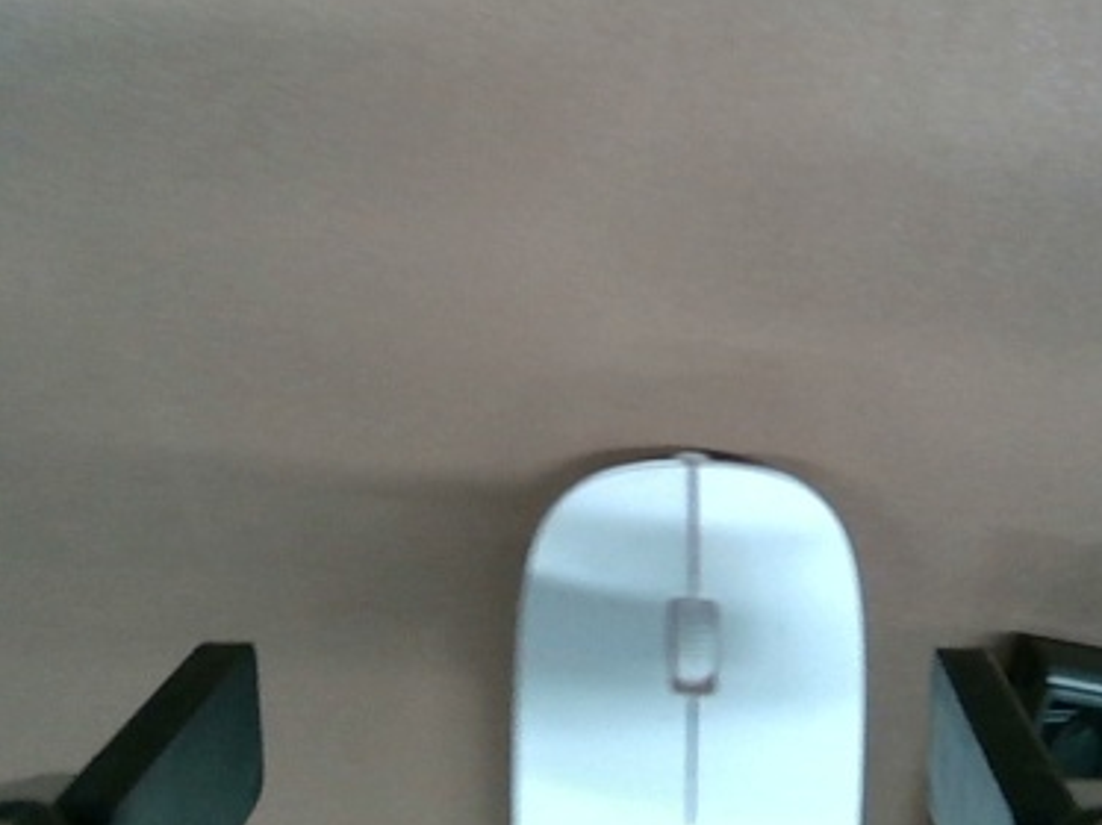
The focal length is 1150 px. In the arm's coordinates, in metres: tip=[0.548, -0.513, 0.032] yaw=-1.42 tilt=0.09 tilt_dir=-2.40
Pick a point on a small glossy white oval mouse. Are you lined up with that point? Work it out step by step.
Small glossy white oval mouse: pixel (690, 720)
Going straight down, the gripper lands at: (596, 655)
Offset right in the image ≈ 0.015 m
Offset up in the image ≈ -0.010 m
Image right, in the arm's axes = (cos(yaw), sin(yaw)) = (cos(-1.42), sin(-1.42)) = (0.150, -0.989)
Image up, in the arm's axes = (-sin(yaw), cos(yaw)) = (0.989, 0.150)
Move = offset right × image right + offset up × image up = 0.015 × (0.150, -0.989) + (-0.010) × (0.989, 0.150) = (-0.008, -0.016) m
New position = tip + move = (0.548, -0.513) + (-0.008, -0.016) = (0.540, -0.529) m
Distance to move = √((-0.008)² + (-0.016)²) = 0.018 m
Lined up (within 0.02 m)? 0.018 < 0.02, so yes
